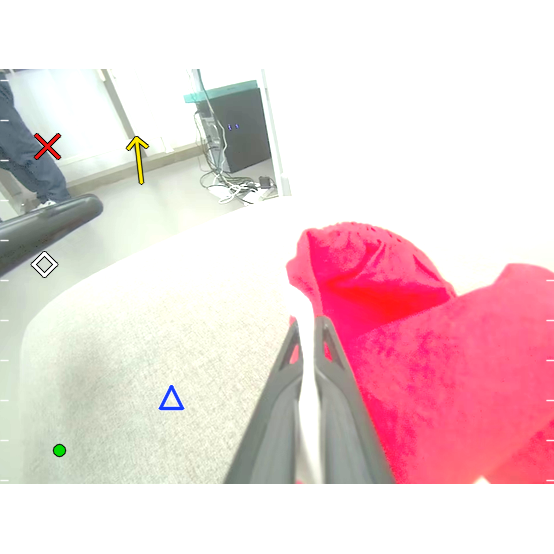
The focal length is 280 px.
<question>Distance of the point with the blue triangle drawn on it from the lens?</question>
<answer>22.2 cm</answer>
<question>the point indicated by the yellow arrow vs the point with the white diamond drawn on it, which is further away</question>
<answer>The point indicated by the yellow arrow</answer>
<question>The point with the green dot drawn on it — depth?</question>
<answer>22.0 cm</answer>
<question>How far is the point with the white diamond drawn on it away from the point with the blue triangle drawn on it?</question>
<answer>170.2 cm</answer>
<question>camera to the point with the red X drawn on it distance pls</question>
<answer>245.5 cm</answer>
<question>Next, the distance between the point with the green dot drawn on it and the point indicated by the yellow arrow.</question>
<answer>297.7 cm</answer>
